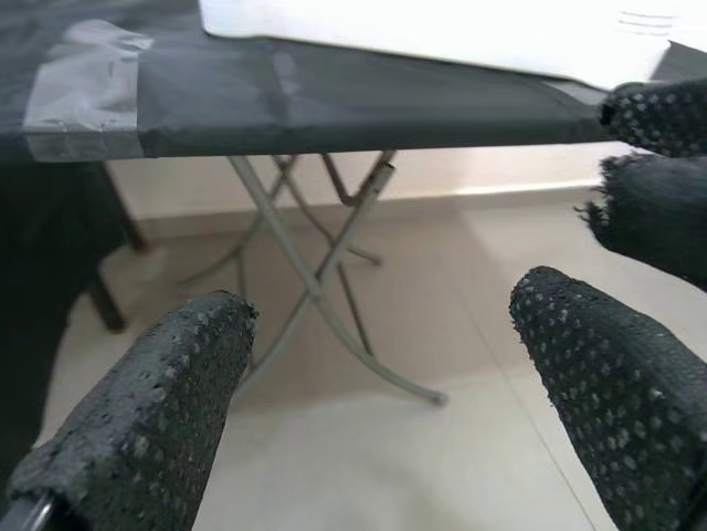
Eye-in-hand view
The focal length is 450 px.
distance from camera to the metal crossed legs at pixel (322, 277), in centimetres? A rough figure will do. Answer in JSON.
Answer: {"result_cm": 75}
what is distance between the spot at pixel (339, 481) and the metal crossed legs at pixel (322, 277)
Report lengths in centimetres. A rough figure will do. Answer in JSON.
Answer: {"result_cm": 37}
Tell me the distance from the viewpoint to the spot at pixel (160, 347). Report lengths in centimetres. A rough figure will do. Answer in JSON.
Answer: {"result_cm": 7}
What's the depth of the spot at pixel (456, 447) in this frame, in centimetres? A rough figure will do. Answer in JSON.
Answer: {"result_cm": 88}
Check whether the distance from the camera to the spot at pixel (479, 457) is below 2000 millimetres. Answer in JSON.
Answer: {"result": true}
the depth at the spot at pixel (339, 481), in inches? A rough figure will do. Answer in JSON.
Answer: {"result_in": 32}
